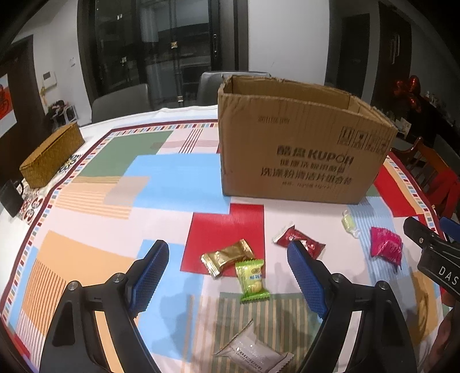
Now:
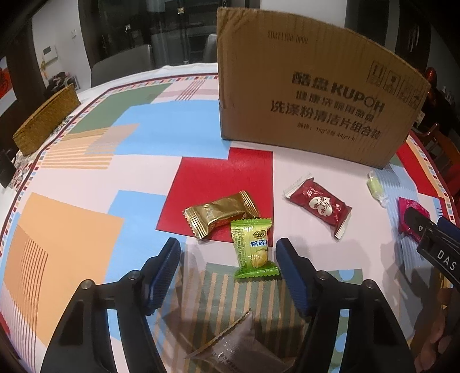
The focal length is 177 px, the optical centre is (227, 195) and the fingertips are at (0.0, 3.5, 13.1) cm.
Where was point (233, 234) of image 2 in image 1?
[237, 271]
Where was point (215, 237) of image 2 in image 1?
[224, 274]
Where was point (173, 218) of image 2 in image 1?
[192, 262]
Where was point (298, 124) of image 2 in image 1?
[282, 182]
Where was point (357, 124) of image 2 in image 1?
[331, 176]
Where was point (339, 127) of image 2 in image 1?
[315, 181]
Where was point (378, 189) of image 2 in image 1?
[350, 225]
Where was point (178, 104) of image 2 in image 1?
[182, 156]
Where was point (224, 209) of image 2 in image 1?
[230, 254]
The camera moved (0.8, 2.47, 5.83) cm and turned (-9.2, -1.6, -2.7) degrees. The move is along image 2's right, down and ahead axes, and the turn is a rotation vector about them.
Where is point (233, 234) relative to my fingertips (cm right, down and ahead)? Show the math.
Match in image 1: (237, 271)
Lens distortion: small
With the camera's turn undone = (237, 271) rotated by (9.2, 1.6, 2.7) degrees = (239, 240)
Shift in x = 239 − 233 = 6 px, too small to triangulate
Estimated depth ≈ 13.0 cm
Right of the camera = (x − centre x) × depth / focal length = (233 − 227) × 13.0 / 177 = 0.4 cm
Down from the camera = (y − centre y) × depth / focal length = (234 − 195) × 13.0 / 177 = 2.9 cm
Offset = (right, down, depth) − fingertips = (0.4, 2.9, 13.0) − (0.0, 3.5, 13.1) = (0.4, -0.6, -0.1) cm
Is that point where the fingertips would close? yes
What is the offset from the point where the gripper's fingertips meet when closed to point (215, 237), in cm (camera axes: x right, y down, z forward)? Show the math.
Match in image 1: (224, 274)
Lens distortion: small
With the camera's turn undone = (224, 274) rotated by (9.2, 1.6, 2.7) degrees = (226, 242)
Shift in x = 226 − 215 = 11 px
Pixels from centre = 226 − 227 = -1 px
Depth = (focal length × move right − pixels from centre × move ahead) / shift = (177 × 0.8 − (-1) × 5.83) / 11 = (141.6 − (-5.83)) / 11 = 147.43 / 11 = 13.4 cm
Right of the camera = (x − centre x) × depth / focal length = (215 − 227) × 13.4 / 177 = -0.9 cm
Down from the camera = (y − centre y) × depth / focal length = (237 − 195) × 13.4 / 177 = 3.2 cm
Offset = (right, down, depth) − fingertips = (-0.9, 3.2, 13.4) − (0.0, 3.5, 13.1) = (-0.9, -0.3, 0.3) cm
Is that point where the fingertips would close? yes
